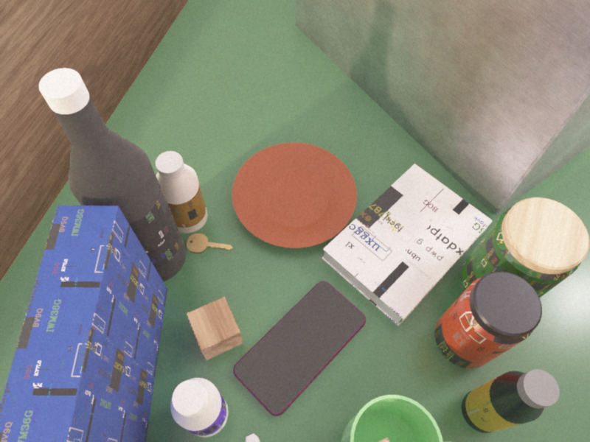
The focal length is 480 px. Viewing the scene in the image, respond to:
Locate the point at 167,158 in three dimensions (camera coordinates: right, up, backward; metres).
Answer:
(-0.143, 0.071, -0.540)

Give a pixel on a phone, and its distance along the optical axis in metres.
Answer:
(299, 348), 0.554 metres

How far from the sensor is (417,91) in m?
0.654

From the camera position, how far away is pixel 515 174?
0.580 meters

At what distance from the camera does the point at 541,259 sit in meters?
0.469

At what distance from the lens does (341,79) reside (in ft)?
2.533

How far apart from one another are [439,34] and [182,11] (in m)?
0.486

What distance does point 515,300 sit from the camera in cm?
45.6

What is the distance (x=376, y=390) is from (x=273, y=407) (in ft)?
0.385

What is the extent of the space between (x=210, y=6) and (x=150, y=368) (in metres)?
0.635

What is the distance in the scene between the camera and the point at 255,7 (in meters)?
0.854

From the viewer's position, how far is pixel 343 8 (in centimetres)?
69.5

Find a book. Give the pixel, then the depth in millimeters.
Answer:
[405, 242], 601 millimeters

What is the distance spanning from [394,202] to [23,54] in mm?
582

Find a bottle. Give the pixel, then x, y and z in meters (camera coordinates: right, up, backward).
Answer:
[181, 191], at (-0.131, 0.034, -0.555)

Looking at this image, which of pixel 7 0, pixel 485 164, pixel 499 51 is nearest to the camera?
pixel 499 51

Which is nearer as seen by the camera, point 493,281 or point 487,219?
point 493,281

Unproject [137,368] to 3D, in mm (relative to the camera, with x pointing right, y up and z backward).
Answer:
(-157, -147, -478)

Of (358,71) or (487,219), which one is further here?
(358,71)

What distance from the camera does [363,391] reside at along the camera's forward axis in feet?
1.771
